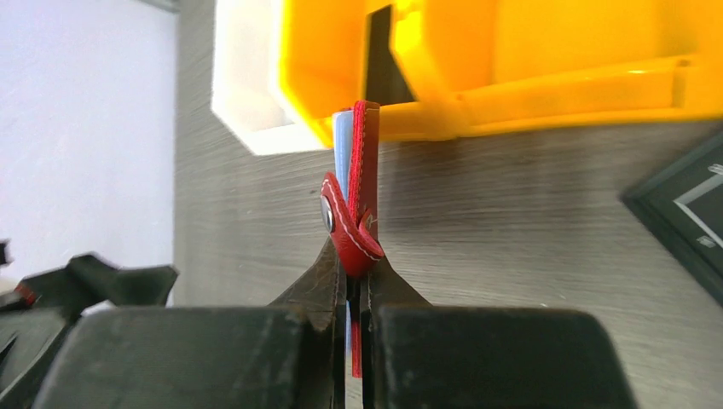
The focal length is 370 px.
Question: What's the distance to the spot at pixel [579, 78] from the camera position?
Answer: Approximately 15.9 centimeters.

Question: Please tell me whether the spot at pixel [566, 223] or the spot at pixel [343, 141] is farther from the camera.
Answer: The spot at pixel [566, 223].

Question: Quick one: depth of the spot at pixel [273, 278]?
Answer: Approximately 41.8 centimeters.

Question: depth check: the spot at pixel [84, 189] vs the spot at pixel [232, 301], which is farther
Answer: The spot at pixel [84, 189].

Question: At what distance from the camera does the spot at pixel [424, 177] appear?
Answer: Approximately 27.2 centimeters.

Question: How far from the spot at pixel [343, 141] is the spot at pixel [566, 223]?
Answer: Approximately 14.7 centimeters.

